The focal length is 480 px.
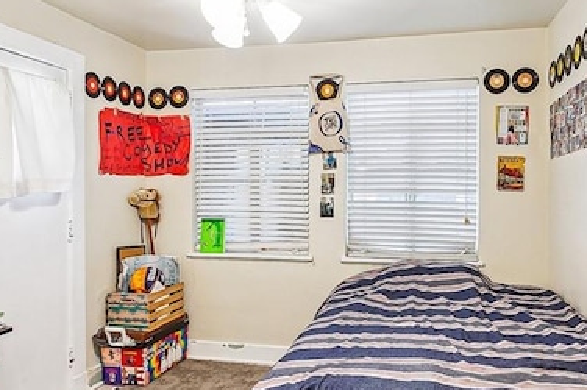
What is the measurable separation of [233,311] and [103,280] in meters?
1.00

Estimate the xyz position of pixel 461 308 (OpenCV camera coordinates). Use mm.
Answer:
(915, 614, 2538)

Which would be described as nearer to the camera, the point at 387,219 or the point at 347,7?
the point at 347,7

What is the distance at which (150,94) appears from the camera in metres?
4.11

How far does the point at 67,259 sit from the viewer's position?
3.27 m

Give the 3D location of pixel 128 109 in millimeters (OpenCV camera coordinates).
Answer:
(-1287, -674, 3906)

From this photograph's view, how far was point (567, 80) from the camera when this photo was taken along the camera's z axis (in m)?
2.81

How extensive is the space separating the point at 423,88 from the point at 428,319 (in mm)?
1846

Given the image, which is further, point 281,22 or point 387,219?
point 387,219

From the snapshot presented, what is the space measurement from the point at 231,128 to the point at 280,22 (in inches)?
64.4

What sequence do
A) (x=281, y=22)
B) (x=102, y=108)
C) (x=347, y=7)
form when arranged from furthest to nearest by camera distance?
1. (x=102, y=108)
2. (x=347, y=7)
3. (x=281, y=22)

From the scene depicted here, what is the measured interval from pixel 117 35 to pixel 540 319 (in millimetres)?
3421

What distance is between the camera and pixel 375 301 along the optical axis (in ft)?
8.96

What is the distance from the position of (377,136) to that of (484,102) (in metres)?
0.82

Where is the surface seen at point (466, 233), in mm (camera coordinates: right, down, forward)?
(1291, 285, 3477)

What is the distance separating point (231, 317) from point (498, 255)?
2.14 metres

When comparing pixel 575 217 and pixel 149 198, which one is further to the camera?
pixel 149 198

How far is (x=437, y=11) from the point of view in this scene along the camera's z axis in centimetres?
300

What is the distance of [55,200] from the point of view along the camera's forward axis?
319 centimetres

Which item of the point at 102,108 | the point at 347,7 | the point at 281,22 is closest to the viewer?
the point at 281,22

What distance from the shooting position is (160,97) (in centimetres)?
408

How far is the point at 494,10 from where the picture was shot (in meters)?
2.95

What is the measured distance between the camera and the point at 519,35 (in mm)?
3311
